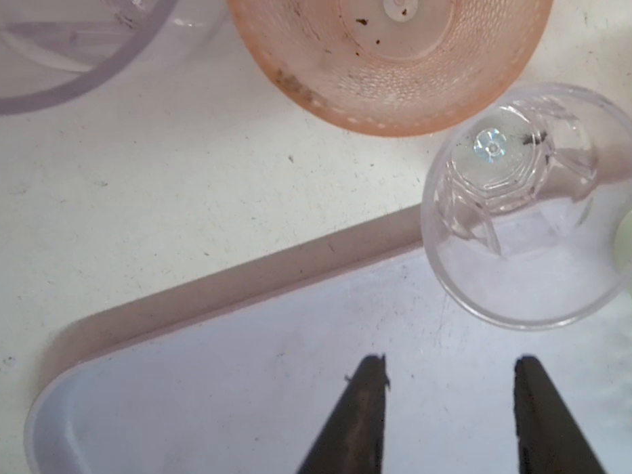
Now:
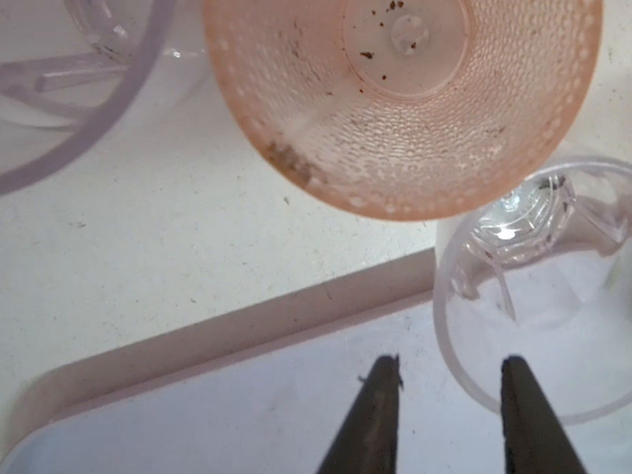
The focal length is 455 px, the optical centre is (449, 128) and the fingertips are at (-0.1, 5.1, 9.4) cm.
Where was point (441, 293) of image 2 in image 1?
[433, 226]
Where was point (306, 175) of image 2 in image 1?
[308, 98]
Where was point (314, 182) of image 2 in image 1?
[315, 103]
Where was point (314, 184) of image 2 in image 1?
[315, 105]
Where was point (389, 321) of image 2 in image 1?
[387, 269]
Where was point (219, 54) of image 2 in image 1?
out of view
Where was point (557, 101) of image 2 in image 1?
[522, 34]
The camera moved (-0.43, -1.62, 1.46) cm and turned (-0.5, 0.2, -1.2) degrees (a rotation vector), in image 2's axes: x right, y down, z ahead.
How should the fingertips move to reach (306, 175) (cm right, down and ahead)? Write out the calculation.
Same point in image 1: (308, 98)
Lens distortion: small
Without the rotation = (308, 98) rotated by (0.5, -0.2, 1.2) degrees = (307, 91)
Disparity in y = 91 - 175 = -84 px
Pixels from centre = 91 - 128 = -37 px
Depth = (focal length · move down - pixels from centre · move ahead) / disparity = (455 · (-1.62) - (-37) · 1.46) / (-84) = (-737.1 - (-54.02)) / (-84) = -683.08 / (-84) = 8.1 cm
Right of the camera = (x - centre x) · depth / focal length = (306 - 449) · 8.1 / 455 = -2.5 cm
Down from the camera = (y - centre y) · depth / focal length = (175 - 128) · 8.1 / 455 = 0.8 cm
From the fingertips = (right, down, depth) - fingertips = (-2.5, 0.8, 8.1) - (-0.1, 5.1, 9.4) = (-2.4, -4.3, -1.3) cm
Would the fingertips close on that exact spot? no
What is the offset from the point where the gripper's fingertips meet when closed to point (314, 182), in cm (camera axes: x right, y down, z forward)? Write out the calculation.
Same point in image 1: (315, 103)
Lens distortion: small
Without the rotation = (315, 103) rotated by (0.5, -0.2, 1.2) degrees = (314, 96)
Disparity in y = 96 - 182 = -86 px
Pixels from centre = 96 - 128 = -32 px
Depth = (focal length · move down - pixels from centre · move ahead) / disparity = (455 · (-1.62) - (-32) · 1.46) / (-86) = (-737.1 - (-46.72)) / (-86) = -690.38 / (-86) = 8.0 cm
Right of the camera = (x - centre x) · depth / focal length = (314 - 449) · 8.0 / 455 = -2.4 cm
Down from the camera = (y - centre y) · depth / focal length = (182 - 128) · 8.0 / 455 = 0.9 cm
From the fingertips = (right, down, depth) - fingertips = (-2.4, 0.9, 8.0) - (-0.1, 5.1, 9.4) = (-2.3, -4.2, -1.4) cm
Would the fingertips close on that exact spot? no
